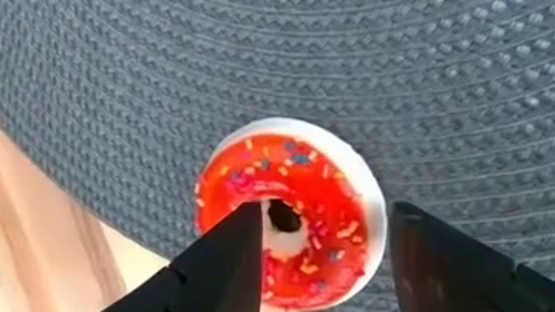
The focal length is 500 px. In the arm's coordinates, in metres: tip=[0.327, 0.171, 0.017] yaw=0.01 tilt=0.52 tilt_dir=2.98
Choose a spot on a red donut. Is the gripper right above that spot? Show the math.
Red donut: at (313, 190)
Where the gripper would land: (331, 221)
Offset right in the image ≈ -0.004 m
Offset up in the image ≈ 0.007 m
Image right, in the arm's axes = (cos(yaw), sin(yaw)) = (cos(0.01), sin(0.01)) = (1.000, 0.010)
Image up, in the arm's axes = (-sin(yaw), cos(yaw)) = (-0.010, 1.000)
Move = offset right · image right + offset up · image up = -0.004 · (1.000, 0.010) + 0.007 · (-0.010, 1.000) = (-0.004, 0.007) m
Goal = tip + move = (0.327, 0.171) + (-0.004, 0.007) = (0.323, 0.178) m
Length of the move = √((-0.004)² + 0.007²) = 0.008 m
Lined up (within 0.02 m)? 0.008 < 0.02, so yes
